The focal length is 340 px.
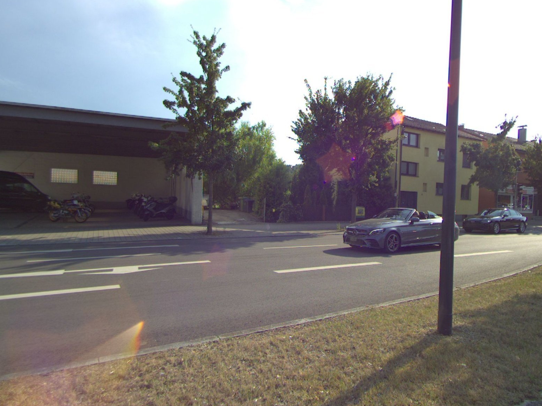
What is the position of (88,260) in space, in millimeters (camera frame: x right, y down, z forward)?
(-4212, 1287, 8280)

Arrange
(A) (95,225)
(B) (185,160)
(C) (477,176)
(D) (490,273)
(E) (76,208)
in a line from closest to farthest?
1. (D) (490,273)
2. (B) (185,160)
3. (A) (95,225)
4. (E) (76,208)
5. (C) (477,176)

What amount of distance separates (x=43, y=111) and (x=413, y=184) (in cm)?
2401

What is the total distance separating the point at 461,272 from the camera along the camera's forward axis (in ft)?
23.6

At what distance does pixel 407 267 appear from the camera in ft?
25.3

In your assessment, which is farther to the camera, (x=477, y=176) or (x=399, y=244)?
(x=477, y=176)

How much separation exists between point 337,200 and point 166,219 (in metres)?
11.7

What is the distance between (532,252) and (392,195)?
15464mm

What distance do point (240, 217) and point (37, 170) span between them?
2265cm

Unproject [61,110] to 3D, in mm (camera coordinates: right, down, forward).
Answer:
(-9135, -3909, 15759)

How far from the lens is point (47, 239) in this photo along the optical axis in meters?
12.0

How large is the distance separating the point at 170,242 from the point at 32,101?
29.7 ft

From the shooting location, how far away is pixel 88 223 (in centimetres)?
1665

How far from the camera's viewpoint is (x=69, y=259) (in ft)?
27.8

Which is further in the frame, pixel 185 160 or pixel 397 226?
pixel 185 160

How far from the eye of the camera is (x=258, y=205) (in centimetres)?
2472

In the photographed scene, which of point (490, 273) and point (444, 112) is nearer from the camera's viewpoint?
point (444, 112)

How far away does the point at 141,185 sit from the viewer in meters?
35.3

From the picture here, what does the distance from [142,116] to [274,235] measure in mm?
9180

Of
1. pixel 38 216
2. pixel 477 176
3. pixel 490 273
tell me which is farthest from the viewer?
pixel 477 176

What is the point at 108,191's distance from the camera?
34.3 metres

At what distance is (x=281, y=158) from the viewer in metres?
26.9

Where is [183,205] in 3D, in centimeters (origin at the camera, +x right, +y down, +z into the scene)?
(-553, 15, 2230)
